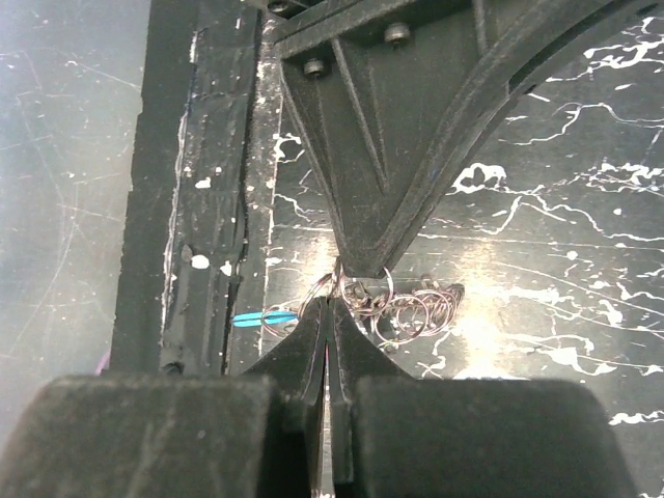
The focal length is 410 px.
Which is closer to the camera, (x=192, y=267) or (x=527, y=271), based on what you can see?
(x=527, y=271)

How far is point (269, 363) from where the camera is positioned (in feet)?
0.280

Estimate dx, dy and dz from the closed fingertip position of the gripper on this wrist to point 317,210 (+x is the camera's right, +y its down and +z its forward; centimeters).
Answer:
(-1.2, -5.9, 22.1)

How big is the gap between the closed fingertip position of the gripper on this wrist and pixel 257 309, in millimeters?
239

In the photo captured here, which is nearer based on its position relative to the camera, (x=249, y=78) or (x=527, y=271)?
(x=527, y=271)

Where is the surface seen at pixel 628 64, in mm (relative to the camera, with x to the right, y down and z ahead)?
(241, -153, 328)

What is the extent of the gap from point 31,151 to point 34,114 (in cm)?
4.2

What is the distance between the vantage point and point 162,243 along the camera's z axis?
399 mm

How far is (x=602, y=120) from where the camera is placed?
328 millimetres

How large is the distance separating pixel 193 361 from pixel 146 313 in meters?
0.067

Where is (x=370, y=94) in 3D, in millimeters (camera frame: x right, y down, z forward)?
(12, -49, 126)

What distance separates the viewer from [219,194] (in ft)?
1.298

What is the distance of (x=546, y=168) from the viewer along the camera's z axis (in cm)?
33.4

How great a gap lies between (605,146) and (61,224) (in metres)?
0.520

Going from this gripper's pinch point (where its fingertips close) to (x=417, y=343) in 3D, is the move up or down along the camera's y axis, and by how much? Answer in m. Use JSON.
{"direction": "down", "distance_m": 0.057}

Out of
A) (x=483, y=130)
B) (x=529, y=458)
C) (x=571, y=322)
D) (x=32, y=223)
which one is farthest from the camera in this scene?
(x=32, y=223)

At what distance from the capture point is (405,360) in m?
0.344

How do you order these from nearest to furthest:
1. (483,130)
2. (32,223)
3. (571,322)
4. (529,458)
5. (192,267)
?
(529,458) < (483,130) < (571,322) < (192,267) < (32,223)

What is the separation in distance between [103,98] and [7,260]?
8.06 inches

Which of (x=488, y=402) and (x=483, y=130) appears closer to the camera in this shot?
(x=488, y=402)

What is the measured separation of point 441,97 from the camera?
0.374 ft

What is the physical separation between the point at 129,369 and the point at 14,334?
0.145 m

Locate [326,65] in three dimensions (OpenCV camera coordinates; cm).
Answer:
(-0.2, -6.0, 13.0)

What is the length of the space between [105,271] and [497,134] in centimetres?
39.5

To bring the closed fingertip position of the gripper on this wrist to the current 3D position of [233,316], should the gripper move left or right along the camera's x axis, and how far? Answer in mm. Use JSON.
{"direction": "left", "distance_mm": 92}

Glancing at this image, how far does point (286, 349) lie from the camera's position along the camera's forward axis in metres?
0.095

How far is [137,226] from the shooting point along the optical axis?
40.6cm
